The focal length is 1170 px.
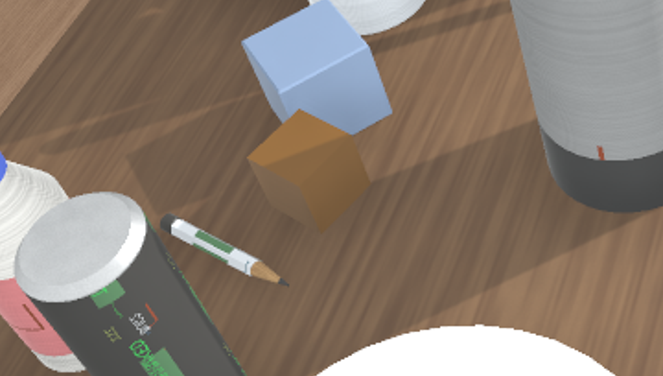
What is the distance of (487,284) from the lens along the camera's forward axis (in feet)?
1.874

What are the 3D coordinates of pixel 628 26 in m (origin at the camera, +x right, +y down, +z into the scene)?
(0.125, -0.068, 0.482)

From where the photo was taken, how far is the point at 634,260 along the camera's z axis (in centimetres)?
55.4

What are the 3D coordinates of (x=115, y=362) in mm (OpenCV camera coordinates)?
(-85, 69, 494)

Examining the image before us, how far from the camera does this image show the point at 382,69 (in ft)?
2.278

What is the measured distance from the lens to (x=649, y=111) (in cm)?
52.0

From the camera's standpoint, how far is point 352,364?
0.536m

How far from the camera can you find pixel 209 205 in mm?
661

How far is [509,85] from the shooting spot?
0.655 meters

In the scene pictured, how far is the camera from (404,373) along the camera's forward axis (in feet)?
1.746

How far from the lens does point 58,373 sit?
0.615 metres
